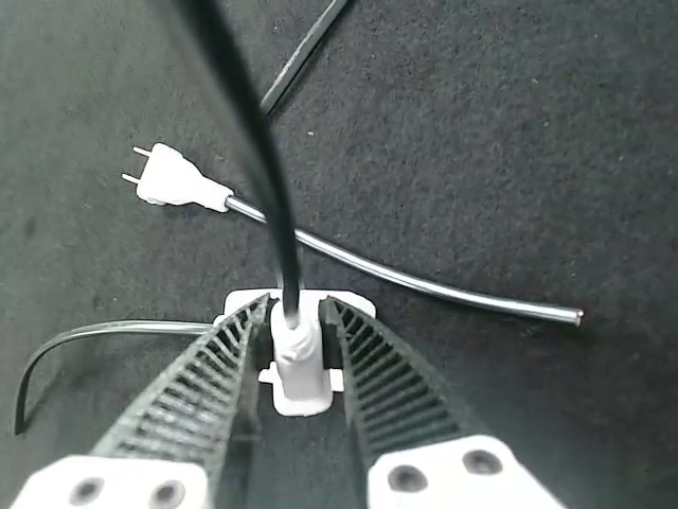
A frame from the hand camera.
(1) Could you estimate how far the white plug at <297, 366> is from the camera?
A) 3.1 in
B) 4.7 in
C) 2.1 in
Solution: B)
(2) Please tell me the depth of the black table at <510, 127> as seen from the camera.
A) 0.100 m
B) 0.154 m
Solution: B)
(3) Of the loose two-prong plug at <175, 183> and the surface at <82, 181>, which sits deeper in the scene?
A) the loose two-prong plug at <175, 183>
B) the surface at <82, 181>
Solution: B)
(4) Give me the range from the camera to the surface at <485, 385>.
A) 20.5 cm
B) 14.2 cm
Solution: B)
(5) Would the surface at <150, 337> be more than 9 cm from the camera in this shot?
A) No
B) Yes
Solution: B)
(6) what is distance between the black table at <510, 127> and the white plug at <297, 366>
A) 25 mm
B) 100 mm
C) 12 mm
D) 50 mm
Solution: B)
